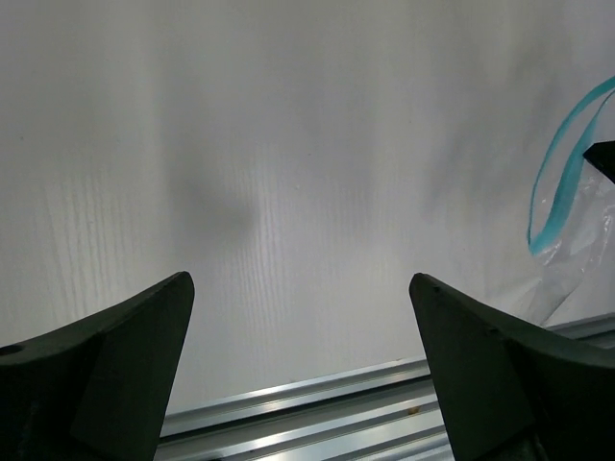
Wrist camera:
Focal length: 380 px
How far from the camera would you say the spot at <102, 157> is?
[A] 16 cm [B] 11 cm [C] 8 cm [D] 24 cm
[D] 24 cm
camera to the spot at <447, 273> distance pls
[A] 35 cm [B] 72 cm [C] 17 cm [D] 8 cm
[A] 35 cm
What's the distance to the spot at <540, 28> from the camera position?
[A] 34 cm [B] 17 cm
[A] 34 cm
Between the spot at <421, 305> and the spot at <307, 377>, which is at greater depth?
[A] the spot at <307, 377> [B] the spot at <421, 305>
[A] the spot at <307, 377>
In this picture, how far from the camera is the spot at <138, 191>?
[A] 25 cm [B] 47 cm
[A] 25 cm
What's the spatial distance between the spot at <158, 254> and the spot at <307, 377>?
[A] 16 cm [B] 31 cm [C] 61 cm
[A] 16 cm
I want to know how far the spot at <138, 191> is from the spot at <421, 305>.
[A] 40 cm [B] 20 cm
[B] 20 cm
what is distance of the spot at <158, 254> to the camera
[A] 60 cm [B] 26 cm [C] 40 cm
[B] 26 cm
